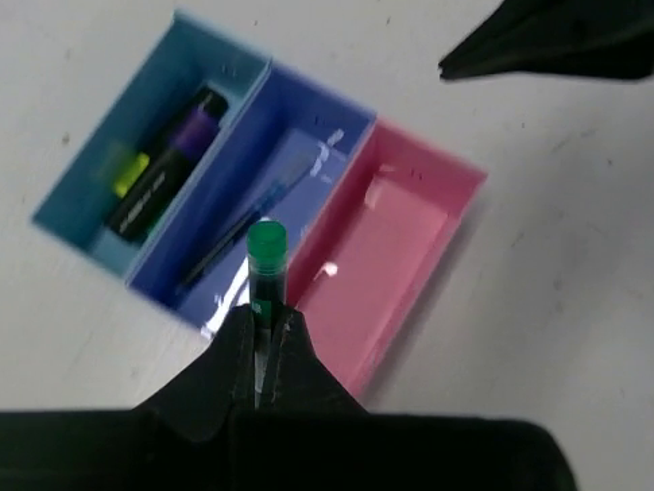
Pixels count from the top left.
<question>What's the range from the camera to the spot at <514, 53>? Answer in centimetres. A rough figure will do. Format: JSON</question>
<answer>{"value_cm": 20}</answer>
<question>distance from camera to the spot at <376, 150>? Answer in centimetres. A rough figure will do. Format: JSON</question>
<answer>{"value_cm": 36}</answer>
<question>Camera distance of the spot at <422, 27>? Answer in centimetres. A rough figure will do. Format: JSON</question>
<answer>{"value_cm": 42}</answer>
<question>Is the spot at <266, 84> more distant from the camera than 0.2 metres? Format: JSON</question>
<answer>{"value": true}</answer>
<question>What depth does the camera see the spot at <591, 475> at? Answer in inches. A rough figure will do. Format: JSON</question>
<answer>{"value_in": 14}</answer>
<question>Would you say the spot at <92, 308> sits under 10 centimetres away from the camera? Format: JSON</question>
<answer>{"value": false}</answer>
